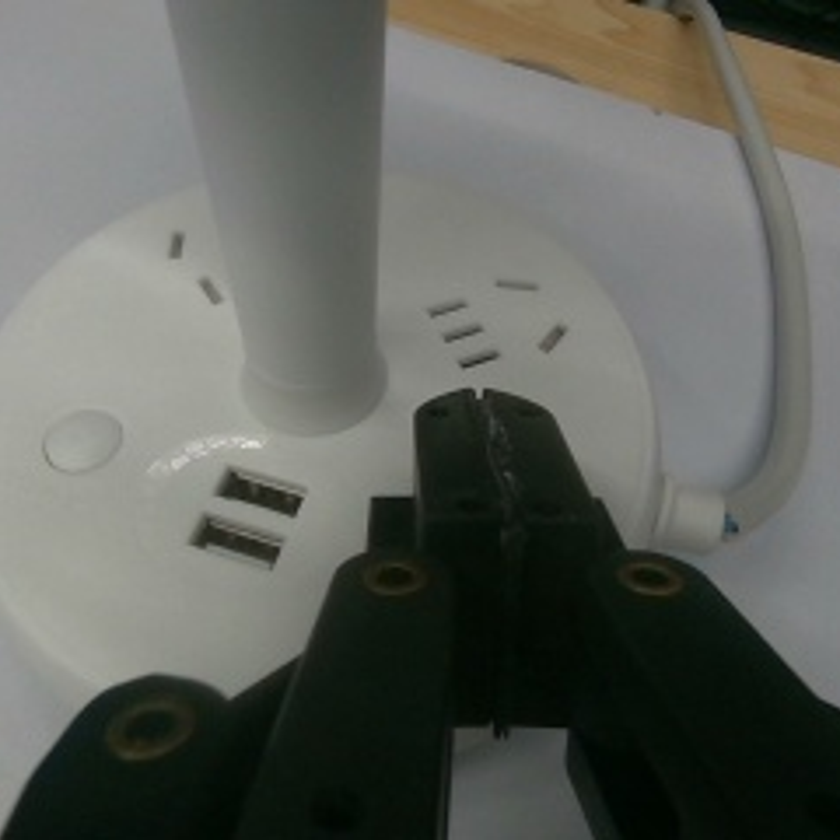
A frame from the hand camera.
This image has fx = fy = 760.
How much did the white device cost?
Can't tell from the photo.
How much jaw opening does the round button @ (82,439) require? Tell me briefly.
About 1.2 centimeters across.
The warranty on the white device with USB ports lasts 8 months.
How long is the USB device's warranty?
Its warranty lasts 8 months.
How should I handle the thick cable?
Avoid pulling or bending it sharply, especially where it joins the base.
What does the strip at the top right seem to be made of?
It seems to be made of light-coloured wood.
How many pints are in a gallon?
8 pints
